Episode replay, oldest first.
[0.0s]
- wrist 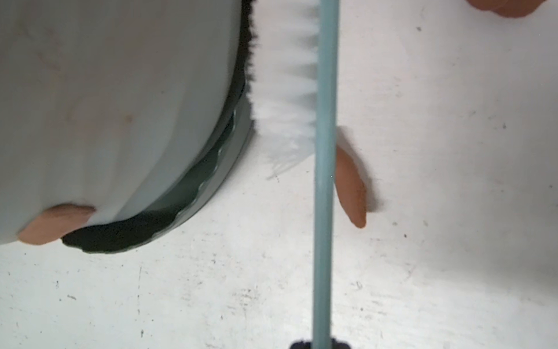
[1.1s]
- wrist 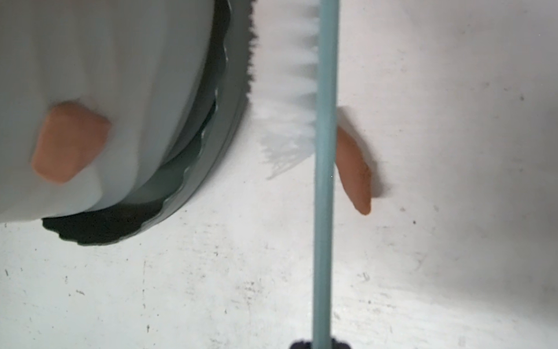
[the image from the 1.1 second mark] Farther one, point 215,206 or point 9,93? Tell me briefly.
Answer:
Point 215,206 is more distant.
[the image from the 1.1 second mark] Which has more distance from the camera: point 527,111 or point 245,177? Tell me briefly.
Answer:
Point 245,177 is farther.
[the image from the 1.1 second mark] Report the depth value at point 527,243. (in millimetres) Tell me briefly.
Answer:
I'd estimate 132 mm.
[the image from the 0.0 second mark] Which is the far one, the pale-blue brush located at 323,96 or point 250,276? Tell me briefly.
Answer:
Point 250,276, it's more distant.
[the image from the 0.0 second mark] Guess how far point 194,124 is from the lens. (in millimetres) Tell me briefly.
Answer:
Around 183 mm.
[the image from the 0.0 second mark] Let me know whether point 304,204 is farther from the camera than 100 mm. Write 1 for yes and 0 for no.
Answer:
1
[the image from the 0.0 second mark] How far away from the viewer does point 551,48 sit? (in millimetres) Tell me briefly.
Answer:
The camera is 137 mm from point 551,48.
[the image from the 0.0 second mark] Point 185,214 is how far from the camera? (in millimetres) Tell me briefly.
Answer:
I'd estimate 208 mm.
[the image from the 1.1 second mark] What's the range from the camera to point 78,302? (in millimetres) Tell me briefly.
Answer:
Close to 281 mm.
